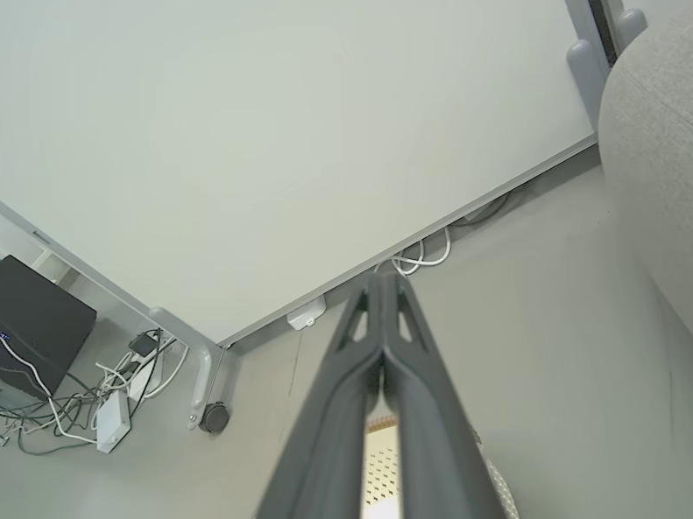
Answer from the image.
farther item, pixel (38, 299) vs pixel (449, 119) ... pixel (38, 299)
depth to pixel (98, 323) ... 220.6 centimeters
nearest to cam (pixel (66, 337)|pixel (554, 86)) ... pixel (554, 86)
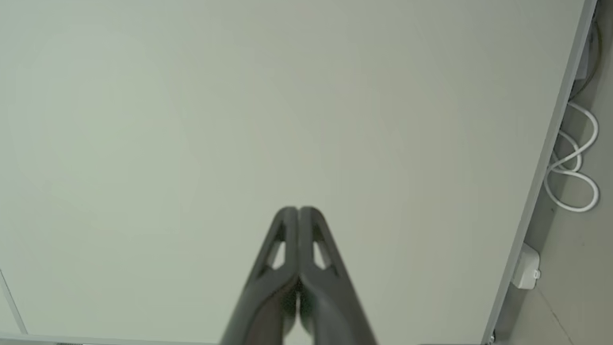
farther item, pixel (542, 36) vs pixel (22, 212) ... pixel (22, 212)
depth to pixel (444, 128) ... 72.0 centimeters
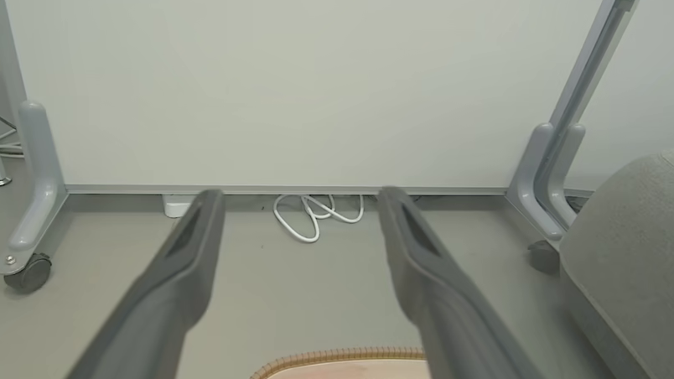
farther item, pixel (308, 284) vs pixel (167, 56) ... pixel (308, 284)
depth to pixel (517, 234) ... 93.5 centimeters
